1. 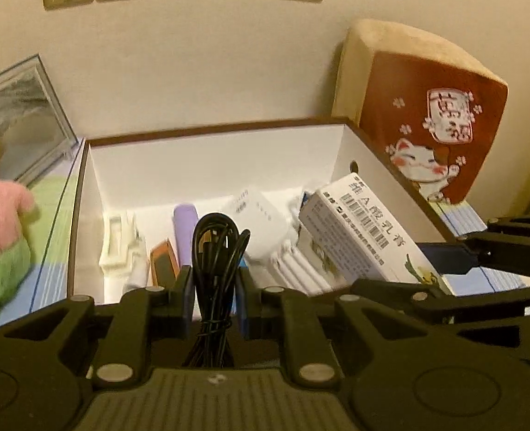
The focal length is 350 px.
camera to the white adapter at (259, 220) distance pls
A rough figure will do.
16 in
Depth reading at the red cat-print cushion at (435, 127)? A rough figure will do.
17 in
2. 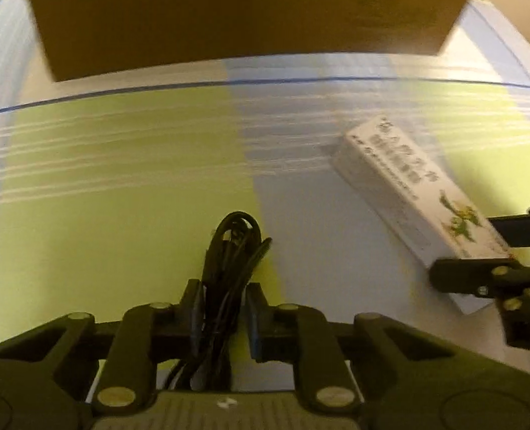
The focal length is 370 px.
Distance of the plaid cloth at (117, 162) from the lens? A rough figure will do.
8 in
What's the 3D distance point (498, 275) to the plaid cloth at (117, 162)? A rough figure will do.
8 in
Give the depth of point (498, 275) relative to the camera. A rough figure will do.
6 in
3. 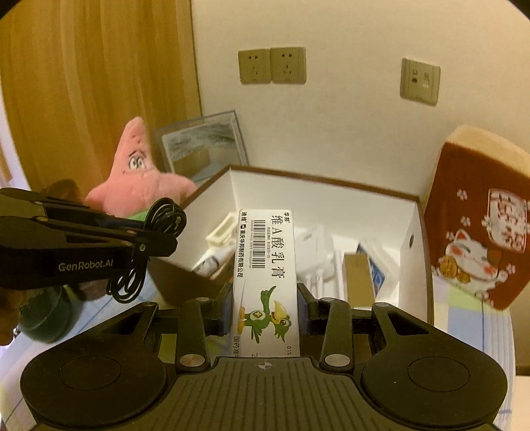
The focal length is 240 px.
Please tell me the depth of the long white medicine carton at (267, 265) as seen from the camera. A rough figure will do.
5 in
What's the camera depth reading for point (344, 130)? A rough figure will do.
20 in
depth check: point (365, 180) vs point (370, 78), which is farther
point (365, 180)
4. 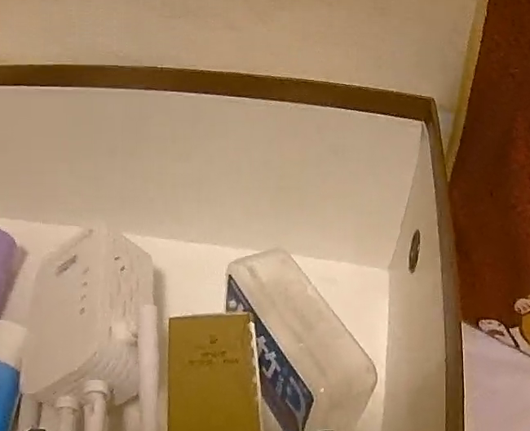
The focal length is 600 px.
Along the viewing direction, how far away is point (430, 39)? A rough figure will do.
18 in
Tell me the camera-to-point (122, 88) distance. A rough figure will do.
12 in
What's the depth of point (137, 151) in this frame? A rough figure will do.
13 in
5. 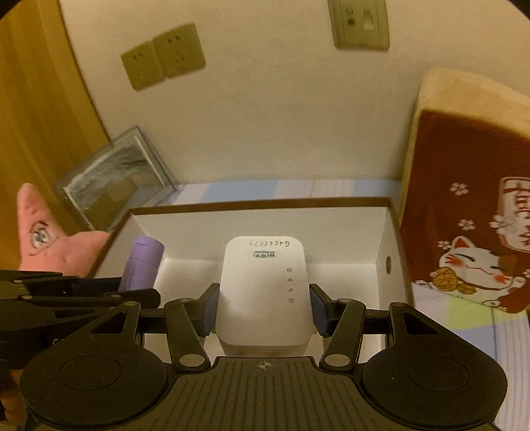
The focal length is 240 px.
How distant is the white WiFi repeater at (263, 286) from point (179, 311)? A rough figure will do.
2 in
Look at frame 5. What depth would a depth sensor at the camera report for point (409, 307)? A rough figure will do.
3 in
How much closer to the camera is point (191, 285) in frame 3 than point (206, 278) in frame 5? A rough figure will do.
4 in
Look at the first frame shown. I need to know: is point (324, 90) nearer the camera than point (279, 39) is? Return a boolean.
false
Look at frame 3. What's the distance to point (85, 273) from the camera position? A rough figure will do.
4 in
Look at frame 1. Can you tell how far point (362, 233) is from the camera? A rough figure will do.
7 in
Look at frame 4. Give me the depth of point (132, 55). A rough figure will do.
20 in
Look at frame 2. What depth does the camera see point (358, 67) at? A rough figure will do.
11 in
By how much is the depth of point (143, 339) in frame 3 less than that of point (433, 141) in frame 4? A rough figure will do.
8 in
